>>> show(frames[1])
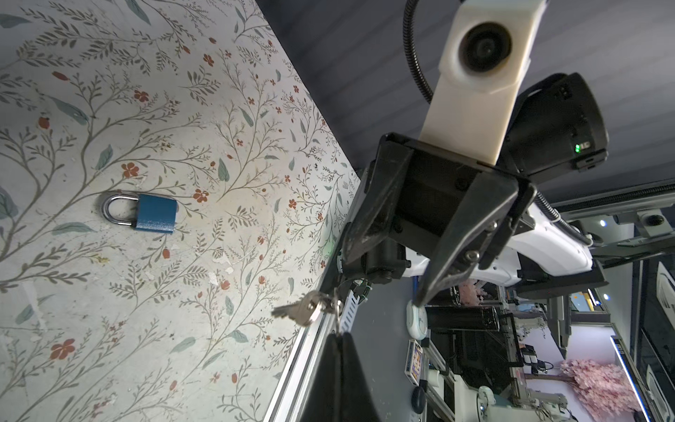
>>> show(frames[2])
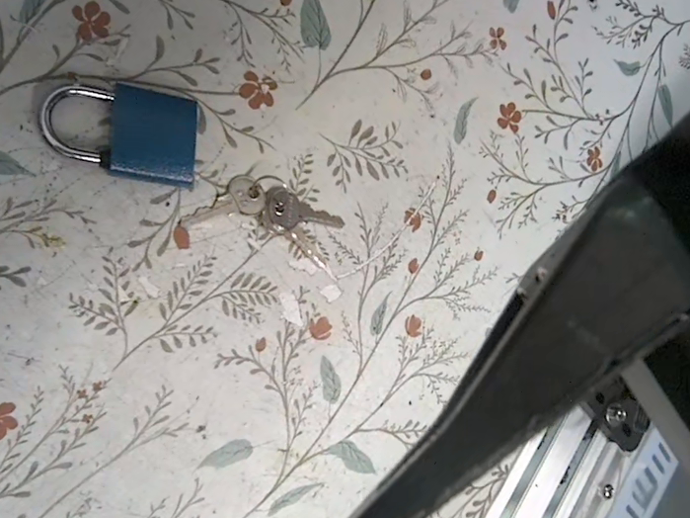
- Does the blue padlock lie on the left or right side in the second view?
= left
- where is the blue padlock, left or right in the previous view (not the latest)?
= left
